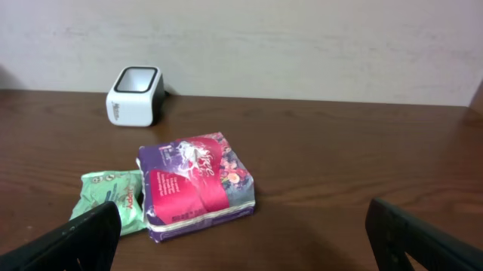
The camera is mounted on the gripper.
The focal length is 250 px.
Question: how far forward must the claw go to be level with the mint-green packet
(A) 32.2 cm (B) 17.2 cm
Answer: (B) 17.2 cm

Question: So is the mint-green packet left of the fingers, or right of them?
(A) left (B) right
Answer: (A) left

